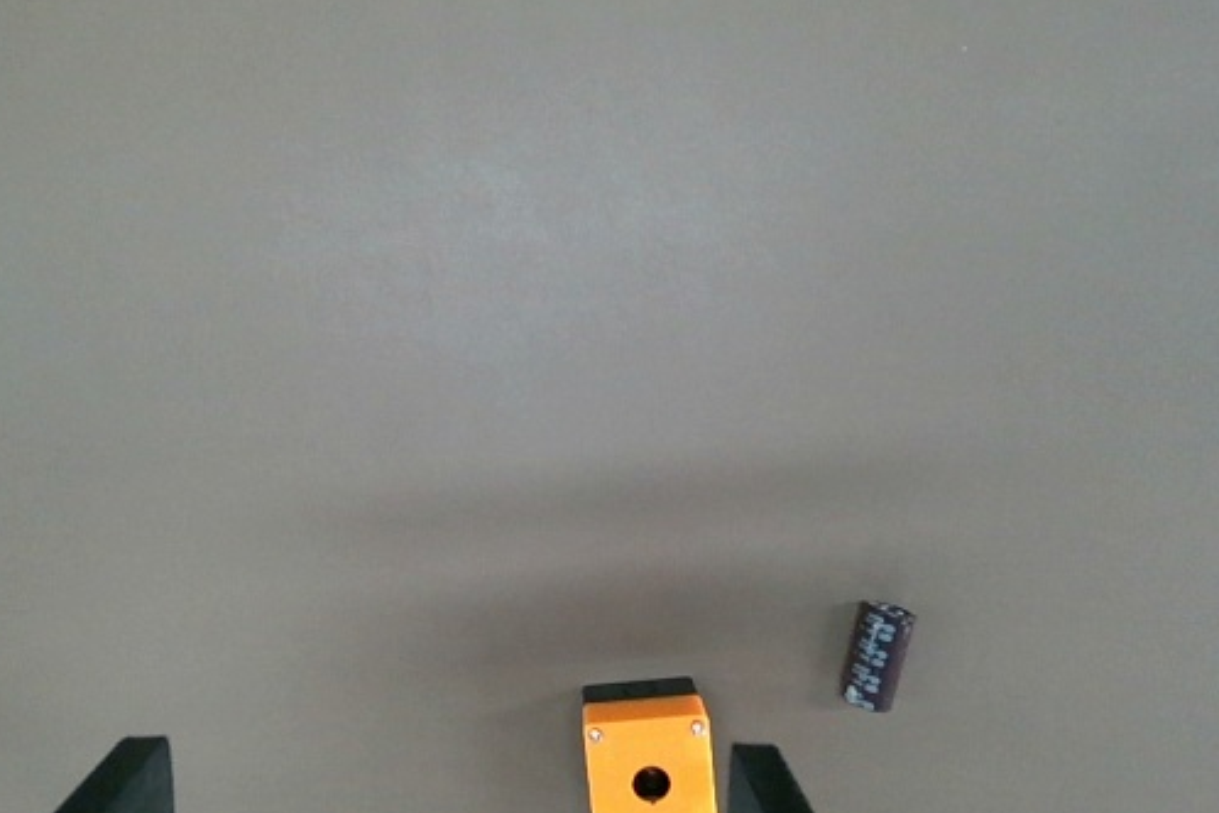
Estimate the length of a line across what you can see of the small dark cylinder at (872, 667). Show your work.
Real size ≈ 6.6 cm
Endpoints: (862, 710), (888, 605)
Size in the image = √((888 − 862)² + (710 − 605)²) = 108 px
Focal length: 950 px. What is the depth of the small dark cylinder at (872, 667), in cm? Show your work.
Depth = focal length × real size ÷ size in the image = 950 × 6.6 ÷ 108 = 58.1 cm
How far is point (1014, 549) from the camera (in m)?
0.584
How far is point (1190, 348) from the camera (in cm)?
56.7
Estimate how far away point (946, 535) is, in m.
0.585
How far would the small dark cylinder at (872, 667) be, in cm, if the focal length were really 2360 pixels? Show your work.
Depth = focal length × real size ÷ size in the image = 2360 × 6.6 ÷ 108 = 144.2 cm
